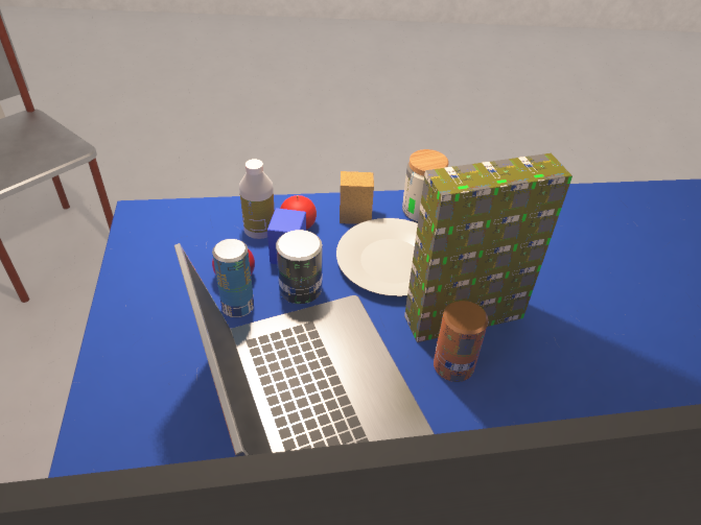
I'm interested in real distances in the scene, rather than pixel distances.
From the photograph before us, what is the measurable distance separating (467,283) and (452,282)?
28mm

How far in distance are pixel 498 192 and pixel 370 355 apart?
0.328 meters

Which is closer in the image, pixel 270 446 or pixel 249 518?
pixel 249 518

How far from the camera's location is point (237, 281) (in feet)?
3.117

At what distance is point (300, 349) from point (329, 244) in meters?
0.264

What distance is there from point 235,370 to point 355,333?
23.0 cm

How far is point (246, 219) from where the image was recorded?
1.134 m

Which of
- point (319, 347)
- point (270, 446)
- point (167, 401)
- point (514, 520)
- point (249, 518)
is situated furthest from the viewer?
point (319, 347)

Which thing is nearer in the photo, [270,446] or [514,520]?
[514,520]

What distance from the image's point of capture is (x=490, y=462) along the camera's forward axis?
1.409 feet

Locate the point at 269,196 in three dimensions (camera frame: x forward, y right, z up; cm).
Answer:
(110.2, -14.7, 11.9)

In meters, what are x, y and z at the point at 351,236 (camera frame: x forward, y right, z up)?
(1.146, 0.002, 0.050)

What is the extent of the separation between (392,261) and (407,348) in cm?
20.1

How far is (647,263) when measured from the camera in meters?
1.142

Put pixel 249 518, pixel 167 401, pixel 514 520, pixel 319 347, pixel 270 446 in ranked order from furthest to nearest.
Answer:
pixel 319 347 > pixel 167 401 > pixel 270 446 > pixel 514 520 > pixel 249 518

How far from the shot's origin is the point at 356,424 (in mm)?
857

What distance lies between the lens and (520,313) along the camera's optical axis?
1.015 meters

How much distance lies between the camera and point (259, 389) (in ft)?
2.941

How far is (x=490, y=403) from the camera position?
2.958 feet

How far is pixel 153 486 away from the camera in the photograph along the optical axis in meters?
0.399

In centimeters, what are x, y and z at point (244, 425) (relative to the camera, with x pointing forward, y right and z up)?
(69.1, -11.9, -18.4)

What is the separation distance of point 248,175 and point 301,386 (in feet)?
1.303
